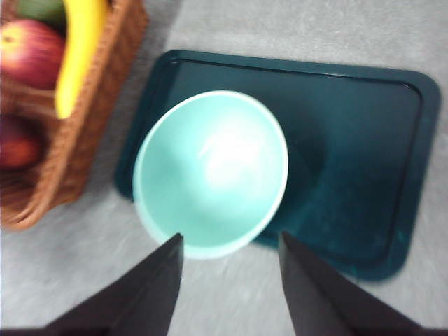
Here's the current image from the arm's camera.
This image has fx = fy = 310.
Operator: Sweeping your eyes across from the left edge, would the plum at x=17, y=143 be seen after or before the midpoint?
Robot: Before
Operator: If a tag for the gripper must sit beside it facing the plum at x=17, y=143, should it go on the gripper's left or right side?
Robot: Left
